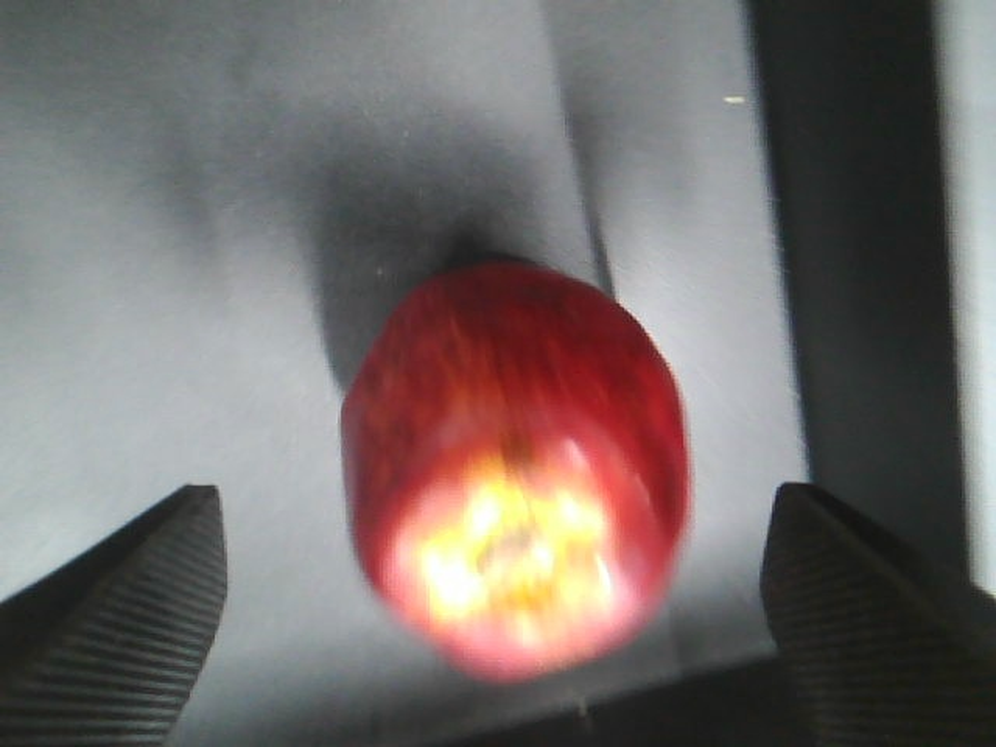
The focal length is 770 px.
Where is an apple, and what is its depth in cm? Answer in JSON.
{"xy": [517, 455], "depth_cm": 13.0}
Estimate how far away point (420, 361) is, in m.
0.143
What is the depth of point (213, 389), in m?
0.202
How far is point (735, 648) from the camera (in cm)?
23.2
